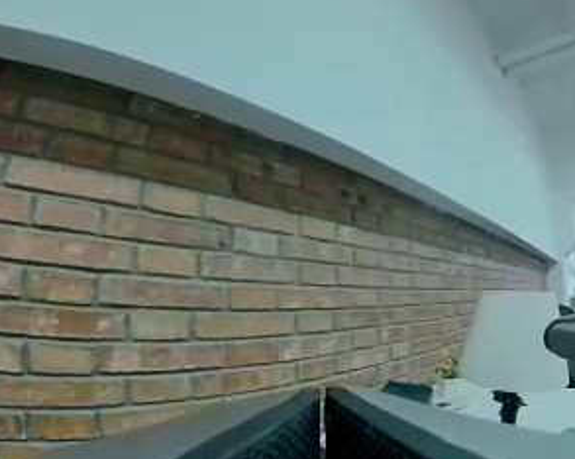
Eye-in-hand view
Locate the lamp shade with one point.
(513, 344)
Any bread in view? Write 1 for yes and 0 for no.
0
